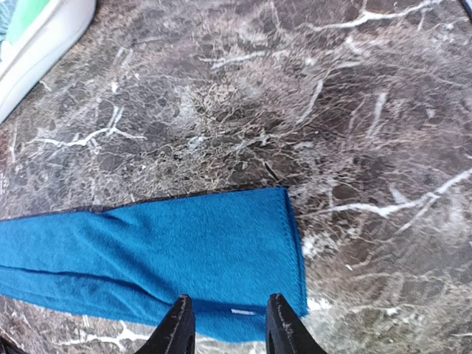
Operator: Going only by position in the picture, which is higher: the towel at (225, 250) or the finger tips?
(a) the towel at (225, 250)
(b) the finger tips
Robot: (a) the towel at (225, 250)
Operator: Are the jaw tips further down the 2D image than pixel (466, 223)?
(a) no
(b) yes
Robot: (b) yes
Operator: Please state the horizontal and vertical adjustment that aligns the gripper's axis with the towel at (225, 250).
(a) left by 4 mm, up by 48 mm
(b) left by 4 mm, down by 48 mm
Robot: (b) left by 4 mm, down by 48 mm
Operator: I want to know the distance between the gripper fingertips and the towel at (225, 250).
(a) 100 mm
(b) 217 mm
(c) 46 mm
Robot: (a) 100 mm
